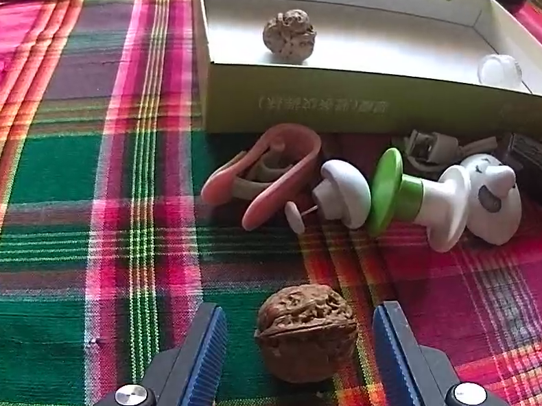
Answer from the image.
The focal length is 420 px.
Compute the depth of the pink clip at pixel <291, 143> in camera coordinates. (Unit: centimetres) 16.6 centimetres.
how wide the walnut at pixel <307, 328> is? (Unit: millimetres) It's about 28 millimetres across.
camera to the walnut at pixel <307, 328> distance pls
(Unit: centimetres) 10.8 centimetres or so.
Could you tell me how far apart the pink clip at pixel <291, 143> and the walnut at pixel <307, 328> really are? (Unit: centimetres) It comes to 8.1 centimetres.
